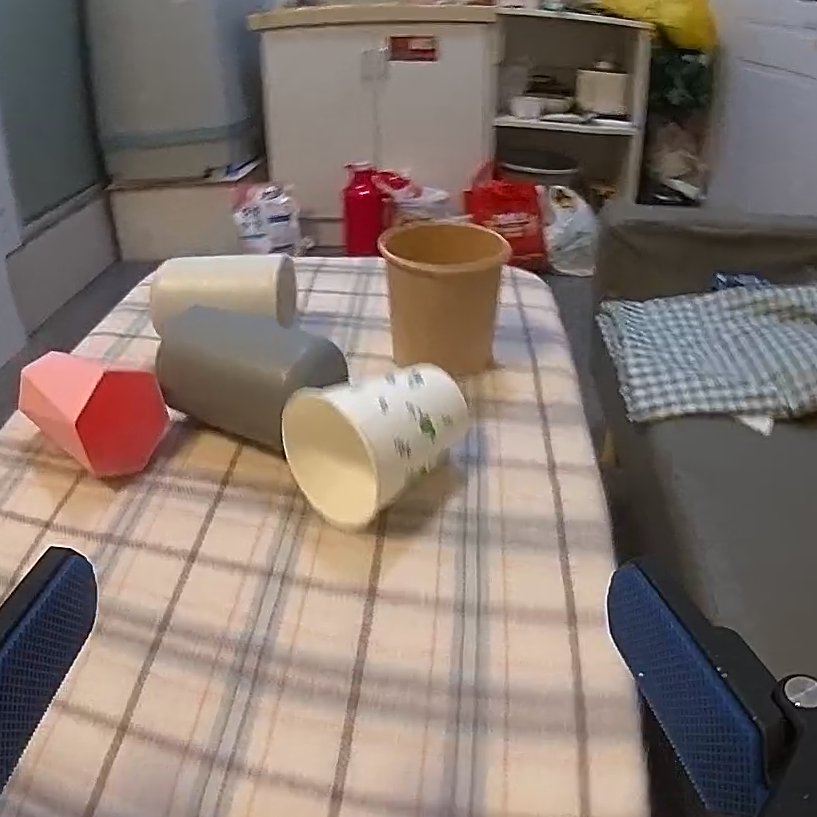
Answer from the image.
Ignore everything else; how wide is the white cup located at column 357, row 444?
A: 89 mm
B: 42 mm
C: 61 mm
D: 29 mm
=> C
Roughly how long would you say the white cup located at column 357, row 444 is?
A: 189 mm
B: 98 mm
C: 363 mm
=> B
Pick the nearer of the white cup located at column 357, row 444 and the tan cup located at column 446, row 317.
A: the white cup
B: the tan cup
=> A
